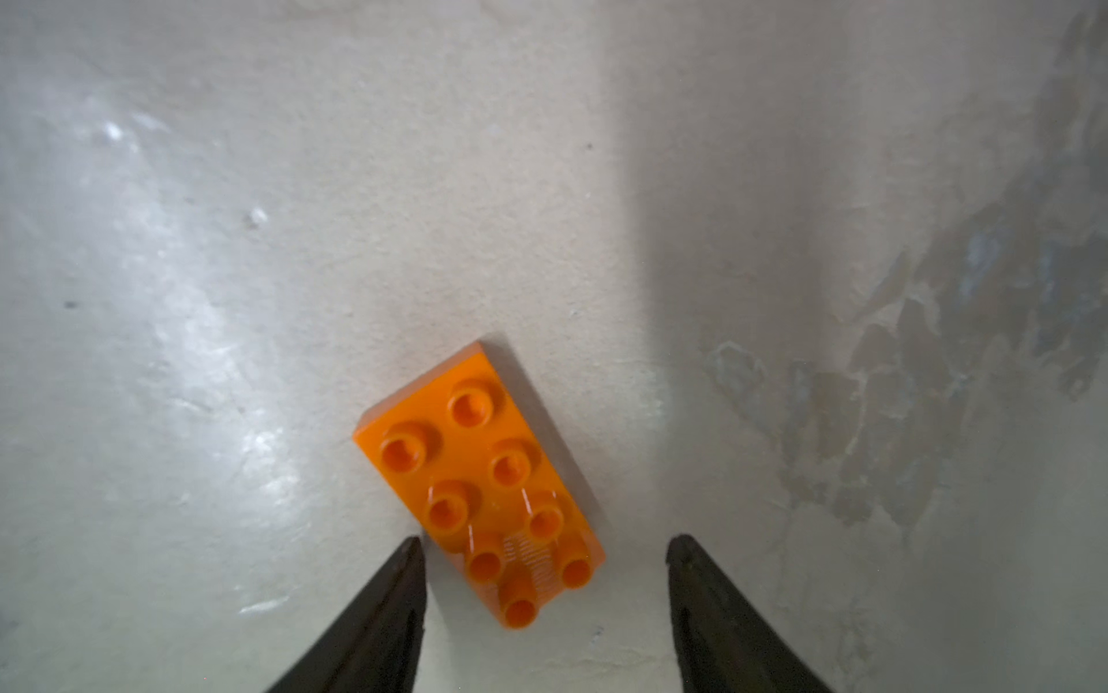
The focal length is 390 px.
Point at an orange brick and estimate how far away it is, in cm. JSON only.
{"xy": [448, 441], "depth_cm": 8.6}
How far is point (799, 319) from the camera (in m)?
0.11
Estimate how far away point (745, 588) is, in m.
0.13
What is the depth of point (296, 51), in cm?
7.3
